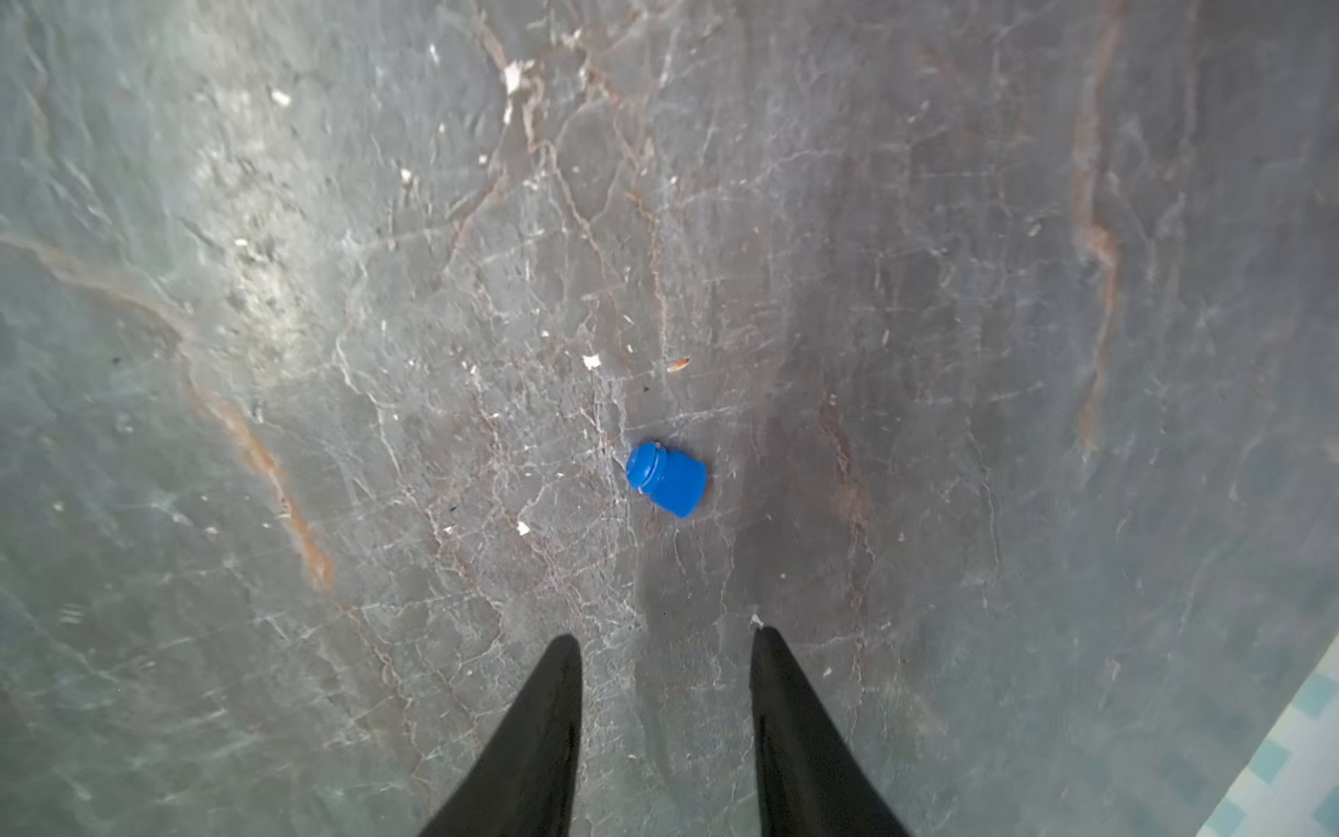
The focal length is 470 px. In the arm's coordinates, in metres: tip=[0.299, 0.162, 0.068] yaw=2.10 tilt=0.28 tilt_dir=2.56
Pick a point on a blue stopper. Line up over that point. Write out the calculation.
Blue stopper: pixel (667, 475)
Going straight down, the gripper lands at: (615, 514)
Error right in the image ≈ 0.016 m
Error up in the image ≈ 0.014 m
Image right, in the arm's axes = (cos(yaw), sin(yaw)) = (cos(2.10), sin(2.10)) = (-0.505, 0.863)
Image up, in the arm's axes = (-sin(yaw), cos(yaw)) = (-0.863, -0.505)
Move = error right × image right + error up × image up = 0.016 × (-0.505, 0.863) + 0.014 × (-0.863, -0.505) = (-0.020, 0.007) m
New position = tip + move = (0.299, 0.162) + (-0.020, 0.007) = (0.279, 0.169) m
Length of the move = √((-0.020)² + 0.007²) = 0.021 m
Lined up to begin with (within 0.02 m)? 0.021 ≥ 0.02, so no
